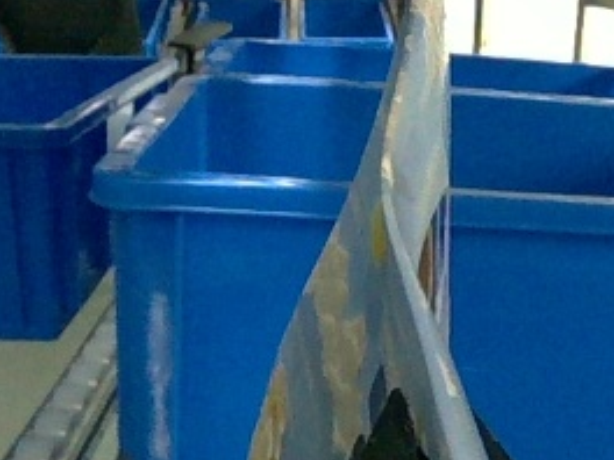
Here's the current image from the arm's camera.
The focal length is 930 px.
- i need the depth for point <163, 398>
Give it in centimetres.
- 41.8 centimeters.
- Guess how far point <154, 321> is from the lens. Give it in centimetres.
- 40.7 centimeters.
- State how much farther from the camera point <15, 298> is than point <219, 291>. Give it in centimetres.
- 29.2 centimeters.
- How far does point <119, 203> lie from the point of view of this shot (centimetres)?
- 38.7 centimeters.
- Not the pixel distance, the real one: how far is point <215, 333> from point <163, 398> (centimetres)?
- 3.9 centimeters.
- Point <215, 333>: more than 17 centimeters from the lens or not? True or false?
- True.
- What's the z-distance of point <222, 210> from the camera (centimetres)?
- 38.7 centimeters.
